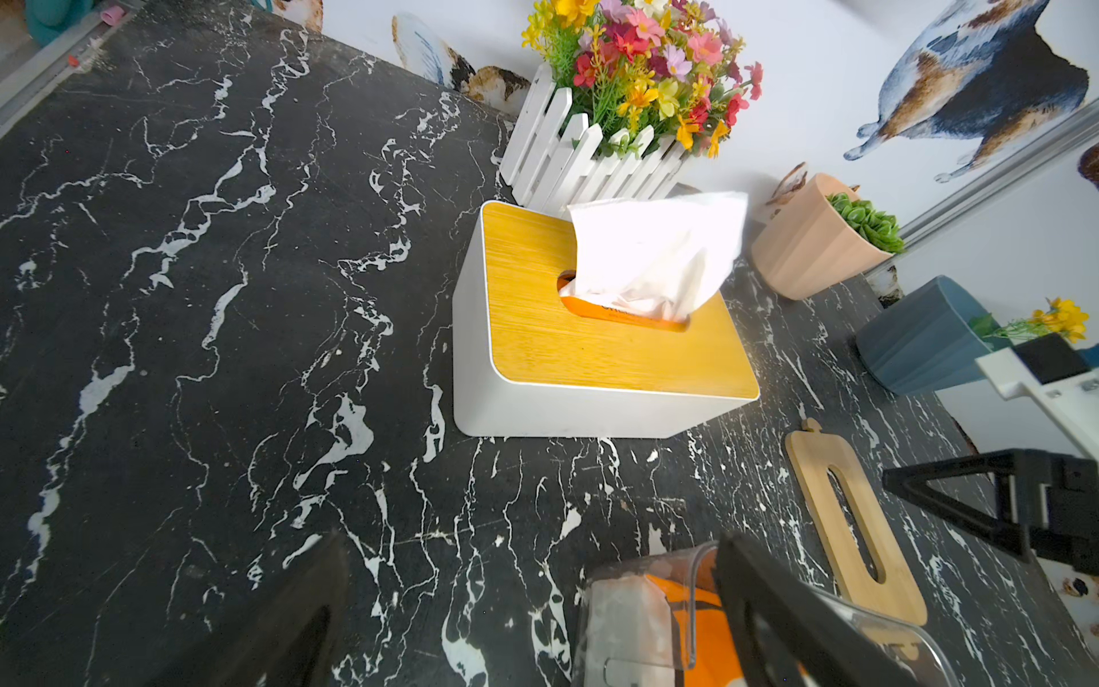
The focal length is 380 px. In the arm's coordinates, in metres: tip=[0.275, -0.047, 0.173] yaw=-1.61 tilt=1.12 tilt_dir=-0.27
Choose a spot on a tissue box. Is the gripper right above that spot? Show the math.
Tissue box: pixel (555, 373)
Where the gripper would land: (416, 588)
Gap right in the picture ≈ 0.041 m
Gap up in the picture ≈ 0.092 m
Picture right, in the arm's axes = (cos(yaw), sin(yaw)) = (cos(-1.61), sin(-1.61)) = (-0.039, -0.999)
Picture up, in the arm's axes = (-sin(yaw), cos(yaw)) = (0.999, -0.039)
Move = gap right * picture right + gap up * picture up = 0.041 * (-0.039, -0.999) + 0.092 * (0.999, -0.039) = (0.090, -0.045) m
New position = tip + move = (0.275, -0.047) + (0.090, -0.045) = (0.365, -0.092) m
Distance to move = sqrt(0.090^2 + (-0.045)^2) = 0.101 m
Lined up (within 0.02 m)? 0.101 >= 0.02, so no
